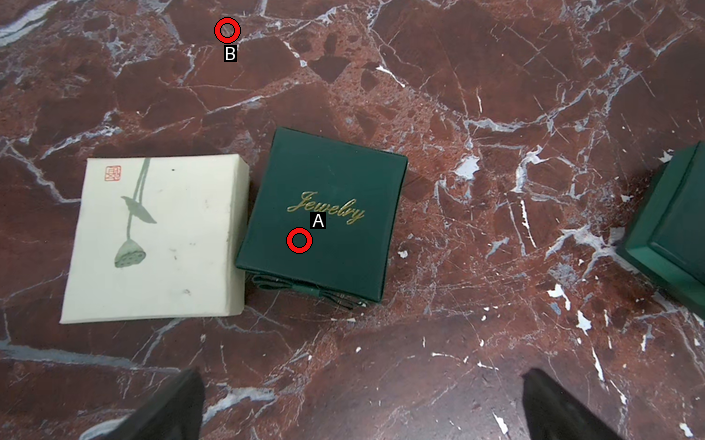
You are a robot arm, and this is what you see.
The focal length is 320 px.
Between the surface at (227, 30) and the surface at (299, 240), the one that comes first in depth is the surface at (299, 240).
